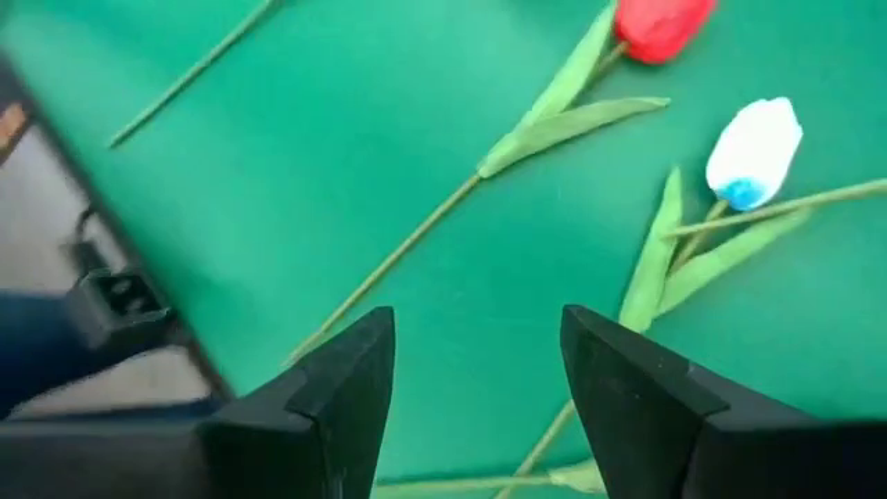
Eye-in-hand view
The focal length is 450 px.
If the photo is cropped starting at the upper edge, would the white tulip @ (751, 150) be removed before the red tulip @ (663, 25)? No
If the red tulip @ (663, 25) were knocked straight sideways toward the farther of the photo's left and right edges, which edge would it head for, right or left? Left
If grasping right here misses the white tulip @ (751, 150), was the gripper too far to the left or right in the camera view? Left
